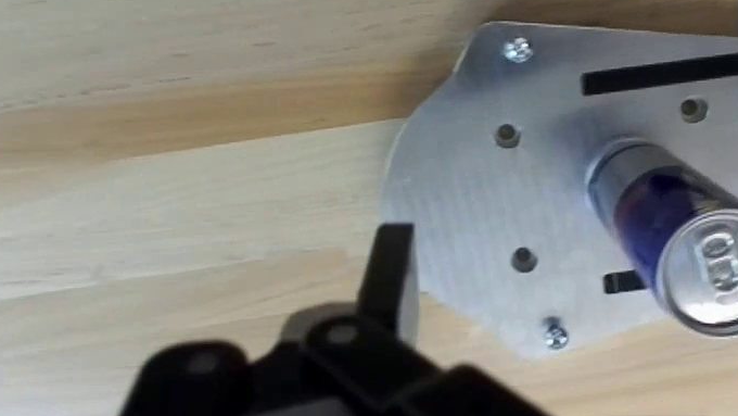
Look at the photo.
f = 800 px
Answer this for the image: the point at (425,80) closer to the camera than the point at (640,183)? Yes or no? no
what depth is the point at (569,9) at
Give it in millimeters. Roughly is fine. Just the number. 411
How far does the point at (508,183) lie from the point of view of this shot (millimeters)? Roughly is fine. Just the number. 418
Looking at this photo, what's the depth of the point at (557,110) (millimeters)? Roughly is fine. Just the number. 409
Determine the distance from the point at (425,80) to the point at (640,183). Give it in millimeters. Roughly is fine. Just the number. 131
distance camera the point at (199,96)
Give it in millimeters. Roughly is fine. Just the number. 430
